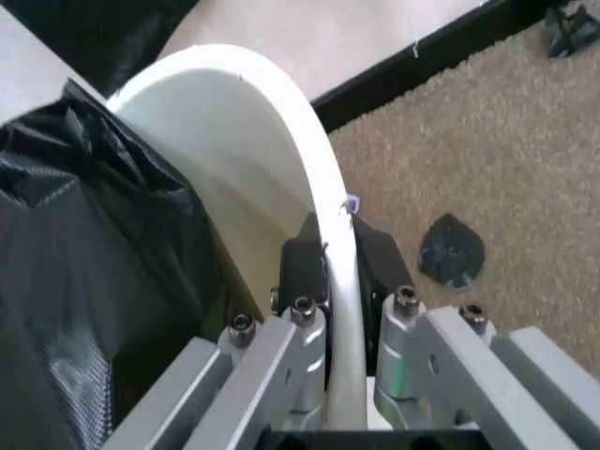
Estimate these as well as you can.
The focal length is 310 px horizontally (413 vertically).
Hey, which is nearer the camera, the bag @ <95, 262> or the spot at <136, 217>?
The bag @ <95, 262>
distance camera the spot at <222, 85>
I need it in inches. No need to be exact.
6 in
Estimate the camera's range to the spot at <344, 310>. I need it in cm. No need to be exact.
10 cm
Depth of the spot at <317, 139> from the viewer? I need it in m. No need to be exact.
0.12 m
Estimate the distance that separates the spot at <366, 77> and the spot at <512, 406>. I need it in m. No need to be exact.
0.35 m
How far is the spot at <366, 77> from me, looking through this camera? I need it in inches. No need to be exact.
14 in
